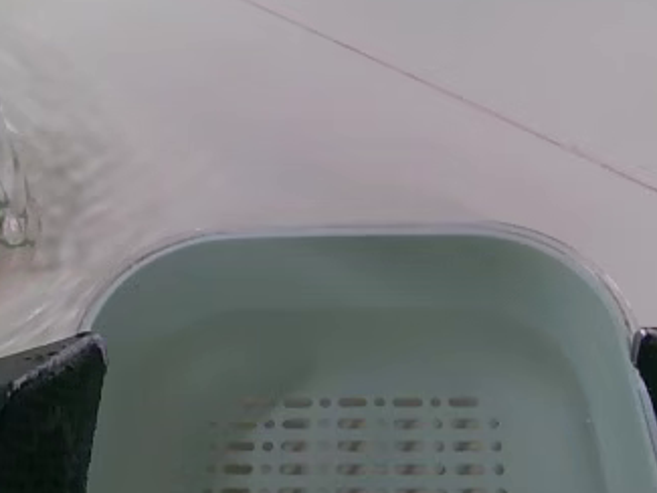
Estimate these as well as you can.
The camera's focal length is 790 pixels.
**Pixel 310,382 is how far from the camera? A rough figure will do.**
0.24 m.

**What is the range offset of pixel 217,209 behind pixel 152,322? A rough figure will do.**
0.12 m.

**Report the depth value at pixel 554,203. A rough figure will do.**
0.33 m.

**From where this photo was taken, how far away is pixel 87,427? A rough figure will do.**
0.09 m.

**Tell me how far into the scene pixel 233,156 sits, measured from the camera. A rough figure will do.**
0.37 m.

**Give the depth of pixel 478,75 relative to the camera. A rough figure will do.**
0.39 m.

